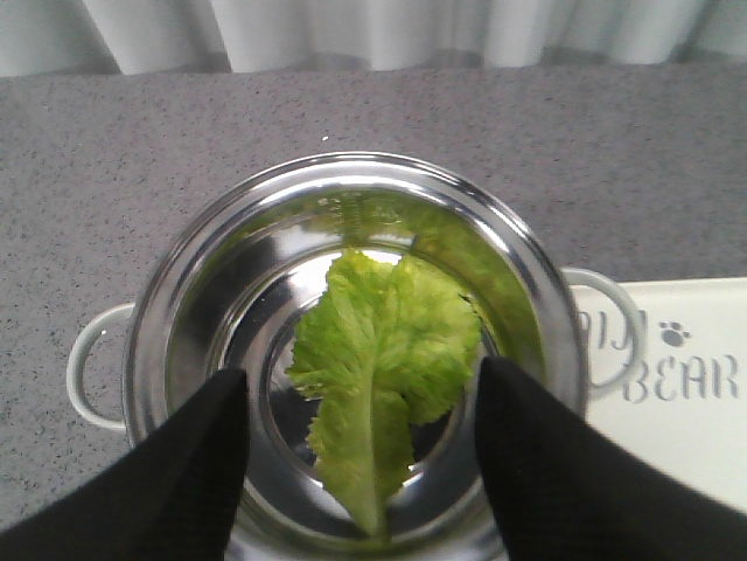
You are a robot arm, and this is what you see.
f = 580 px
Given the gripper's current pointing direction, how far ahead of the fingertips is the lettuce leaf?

approximately 0.211 meters

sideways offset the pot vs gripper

0.081 meters left

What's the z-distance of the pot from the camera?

approximately 0.364 meters

